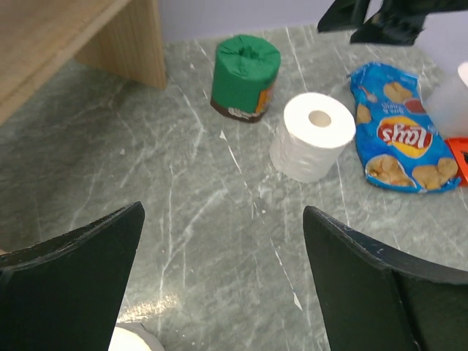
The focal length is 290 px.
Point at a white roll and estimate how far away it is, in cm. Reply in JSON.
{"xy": [316, 128], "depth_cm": 42.5}
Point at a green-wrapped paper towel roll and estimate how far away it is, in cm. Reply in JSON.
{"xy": [247, 60], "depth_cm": 47.3}
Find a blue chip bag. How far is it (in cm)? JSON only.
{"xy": [405, 156], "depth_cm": 51.4}
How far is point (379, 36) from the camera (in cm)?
38.4
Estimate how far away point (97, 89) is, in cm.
55.3
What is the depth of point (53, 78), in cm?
55.5
